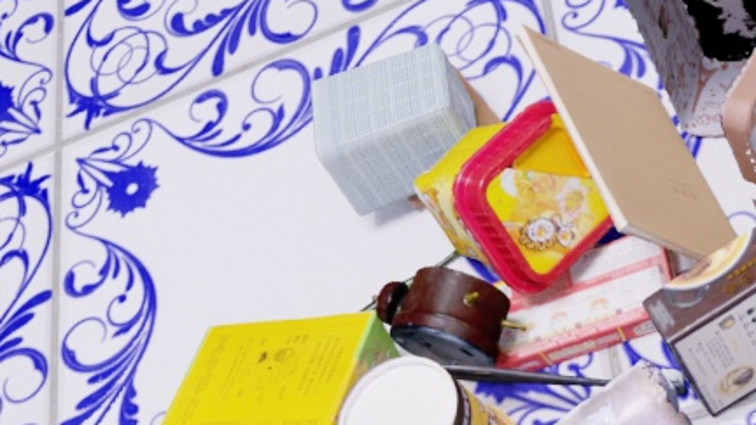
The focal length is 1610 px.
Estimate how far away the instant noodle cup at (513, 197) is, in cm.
120.7
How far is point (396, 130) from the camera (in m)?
1.242
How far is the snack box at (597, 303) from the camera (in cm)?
120.1
